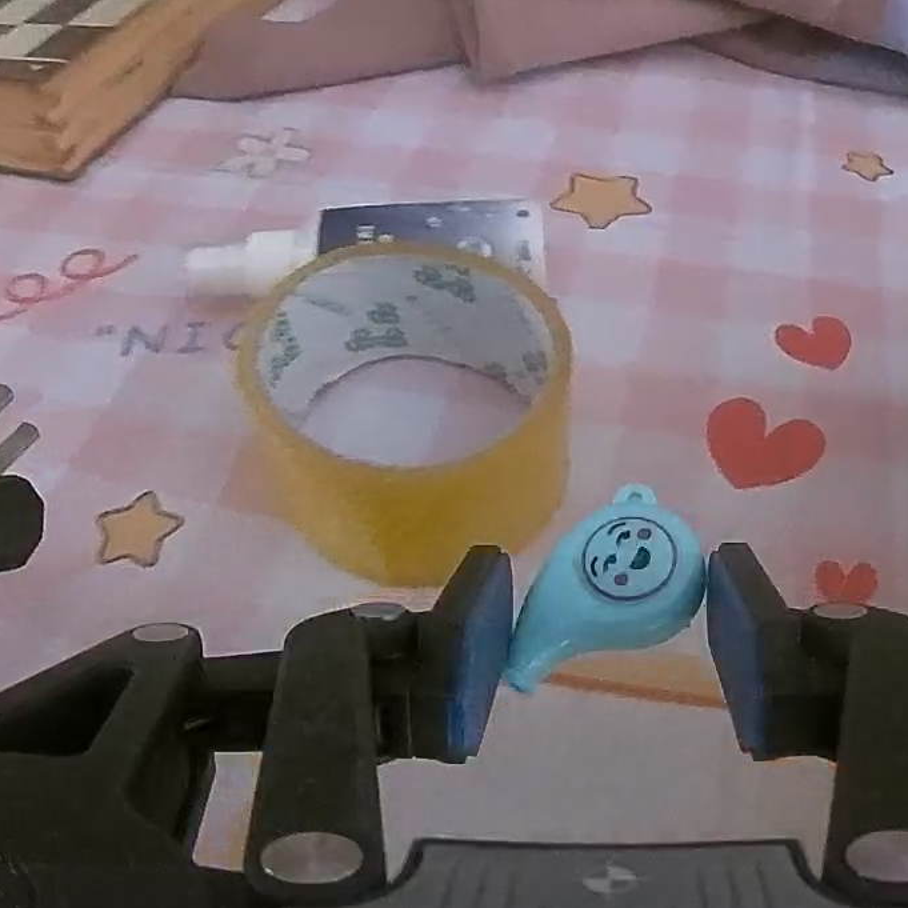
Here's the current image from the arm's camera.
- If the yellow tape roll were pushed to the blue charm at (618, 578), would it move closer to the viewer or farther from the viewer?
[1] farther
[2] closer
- [2]
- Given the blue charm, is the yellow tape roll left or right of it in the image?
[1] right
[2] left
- [2]
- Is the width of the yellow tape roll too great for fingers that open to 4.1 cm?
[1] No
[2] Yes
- [2]
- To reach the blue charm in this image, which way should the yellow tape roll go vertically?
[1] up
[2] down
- [2]
